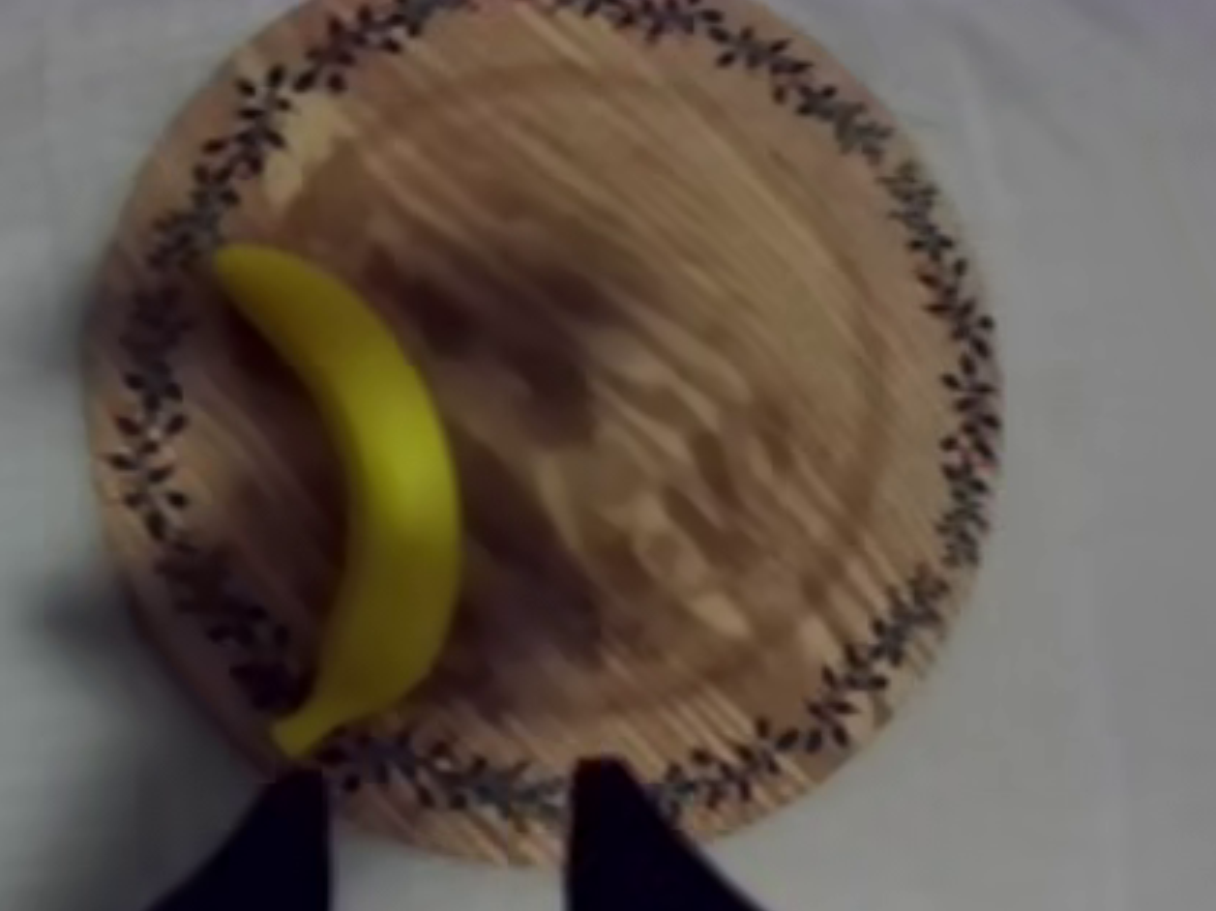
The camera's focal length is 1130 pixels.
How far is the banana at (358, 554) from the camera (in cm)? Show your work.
Real size ≈ 12.5 cm
Opposite edges: (324, 271), (377, 712)
Size in pixels = sqrt((377 - 324)^2 + (712 - 271)^2) = 444 px
Depth = focal length * real size / size in pixels = 1130 * 12.5 / 444 = 31.8 cm
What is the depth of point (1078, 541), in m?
0.385
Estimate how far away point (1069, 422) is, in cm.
38.5
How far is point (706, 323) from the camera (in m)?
0.357
